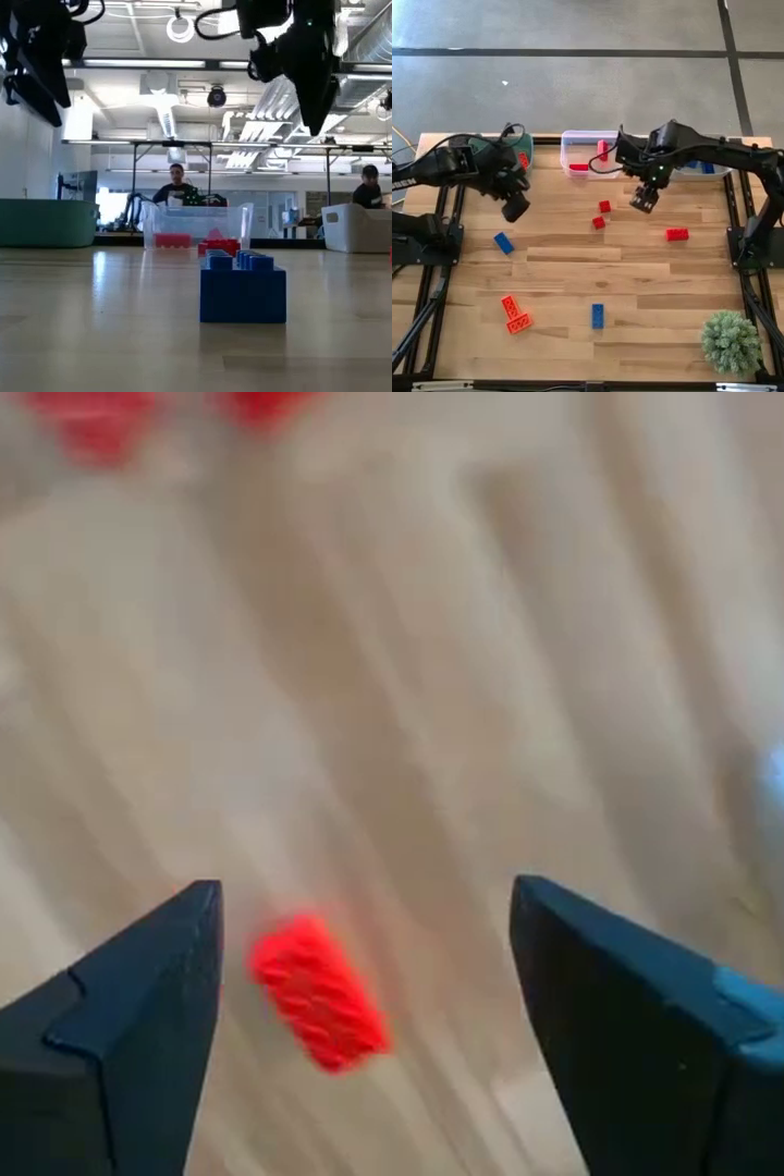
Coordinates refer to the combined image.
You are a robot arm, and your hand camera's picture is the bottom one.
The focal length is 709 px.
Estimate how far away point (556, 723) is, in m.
0.27
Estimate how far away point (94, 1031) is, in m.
0.06
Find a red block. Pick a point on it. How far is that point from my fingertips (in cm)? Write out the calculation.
Where the fingertips would meet: pixel (376, 908), depth ~ 10.9 cm
Red block: pixel (321, 992), depth ~ 29.1 cm
Forward = object depth - fingertip depth = 29.1 - 10.9 = 18.2 cm
Right of the fingertips ~ -0.5 cm
Down from the fingertips ~ 6.5 cm
Straight-line distance = sqrt(forward**2 + right**2 + down**2) = sqrt(18.2**2 + (-0.5)**2 + 6.5**2) = 19.3 cm
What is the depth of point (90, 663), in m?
0.26
